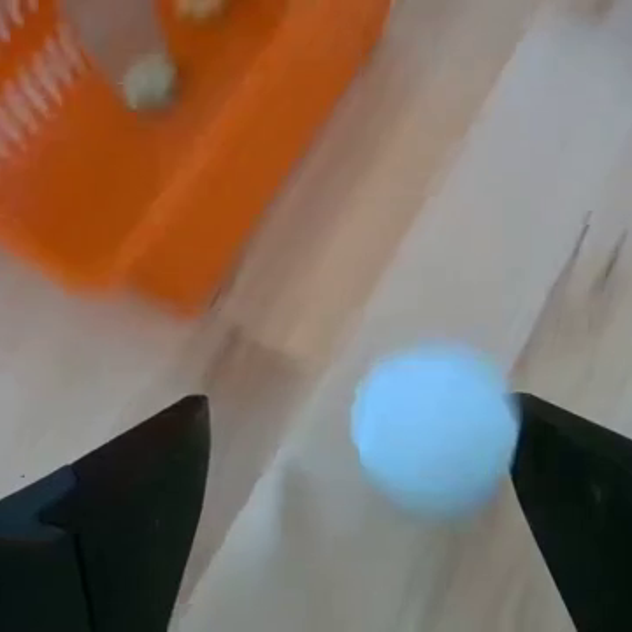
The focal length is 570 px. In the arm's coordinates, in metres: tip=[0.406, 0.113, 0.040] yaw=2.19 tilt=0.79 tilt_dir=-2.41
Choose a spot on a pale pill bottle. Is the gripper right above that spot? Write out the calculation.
Pale pill bottle: pixel (434, 430)
Spot straight below the gripper: (362, 420)
Gap right in the image ≈ 0.011 m
Gap up in the image ≈ -0.007 m
Image right, in the arm's axes = (cos(yaw), sin(yaw)) = (cos(2.19), sin(2.19)) = (-0.580, 0.814)
Image up, in the arm's axes = (-sin(yaw), cos(yaw)) = (-0.814, -0.580)
Move = gap right × image right + gap up × image up = 0.011 × (-0.580, 0.814) + (-0.007) × (-0.814, -0.580) = (-0.001, 0.013) m
Target = tip + move = (0.406, 0.113) + (-0.001, 0.013) = (0.405, 0.126) m
Length of the move = √((-0.001)² + 0.013²) = 0.013 m
Lined up (within 0.02 m)? 0.013 < 0.02, so yes
